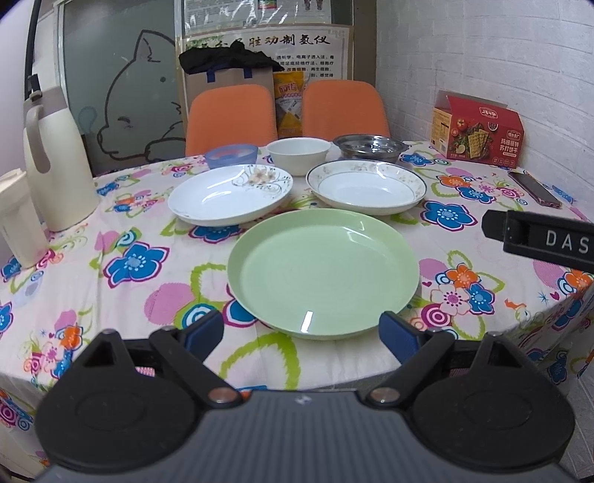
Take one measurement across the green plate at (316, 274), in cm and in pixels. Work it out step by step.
Physical size: about 18.0 cm
Edges: (227, 274), (418, 274)
Size in the image = 418 - 227 = 191 px
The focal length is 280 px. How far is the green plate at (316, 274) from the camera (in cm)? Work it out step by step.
Distance from the camera = focal length * physical size / size in the image = 280 * 18.0 / 191 = 26.4 cm
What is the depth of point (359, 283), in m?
0.261
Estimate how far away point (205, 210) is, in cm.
38.6
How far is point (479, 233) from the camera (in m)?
0.328
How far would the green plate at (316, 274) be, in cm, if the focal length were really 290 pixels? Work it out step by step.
Distance from the camera = focal length * physical size / size in the image = 290 * 18.0 / 191 = 27.3 cm
